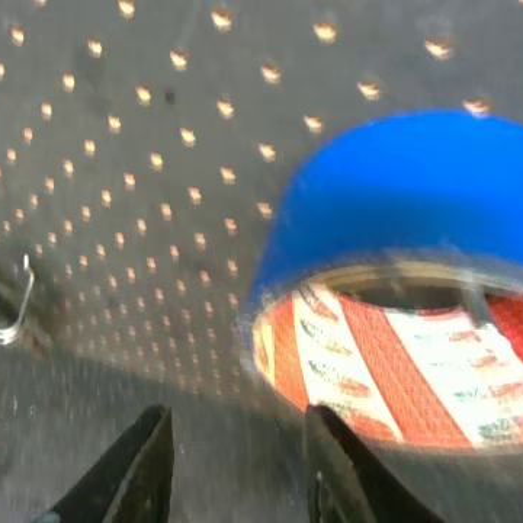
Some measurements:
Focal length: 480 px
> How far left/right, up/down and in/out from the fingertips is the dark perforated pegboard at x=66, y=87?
left by 2.3 inches; up by 2.1 inches; forward by 3.5 inches
